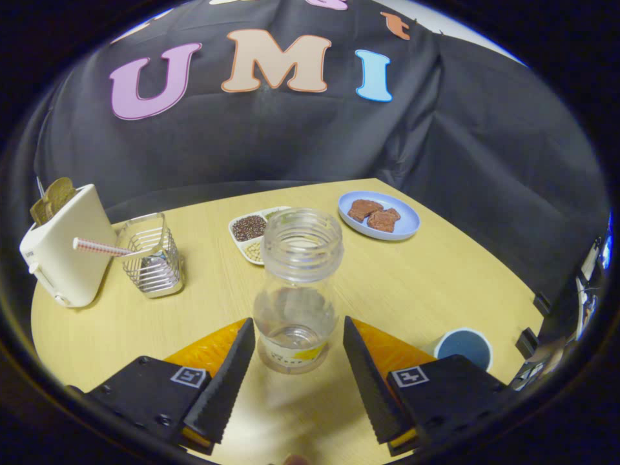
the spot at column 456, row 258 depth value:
376 millimeters
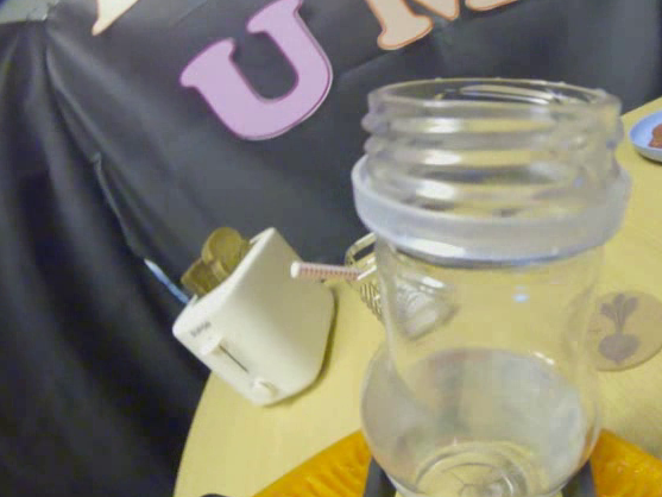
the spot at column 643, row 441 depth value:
144 millimeters
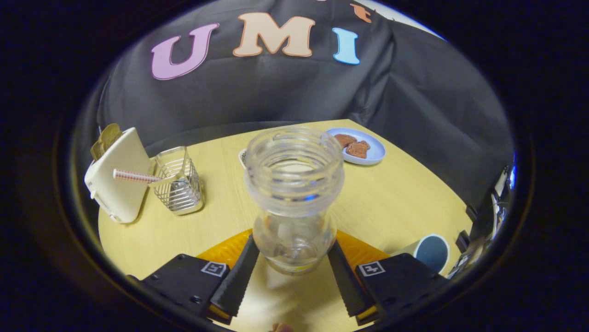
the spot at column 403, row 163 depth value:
421 millimeters
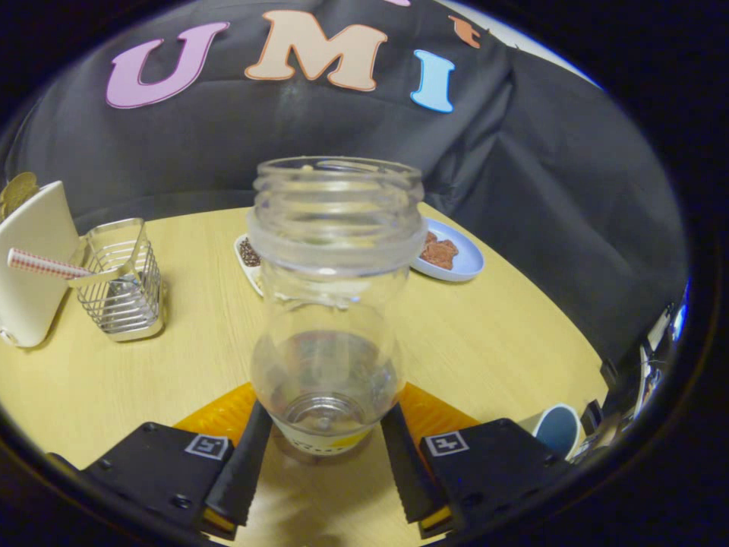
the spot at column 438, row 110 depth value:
592 millimeters
